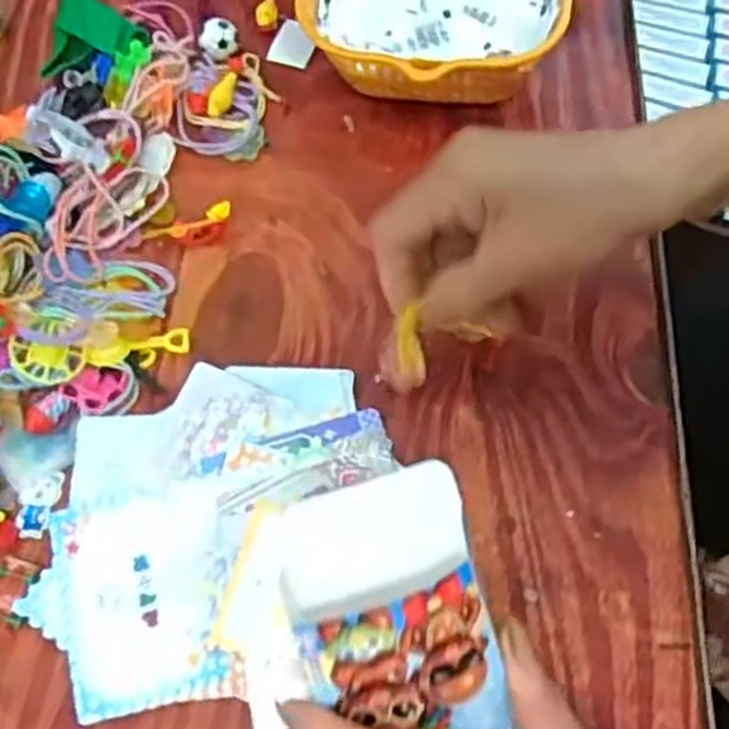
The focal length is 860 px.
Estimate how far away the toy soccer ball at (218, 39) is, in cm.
48.1
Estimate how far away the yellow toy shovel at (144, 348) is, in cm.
41.1
